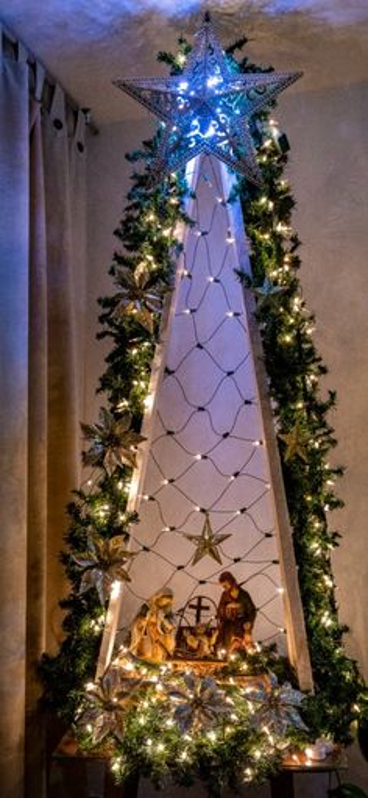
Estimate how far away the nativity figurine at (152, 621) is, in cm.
173.1
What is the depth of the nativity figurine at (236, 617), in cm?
176.2
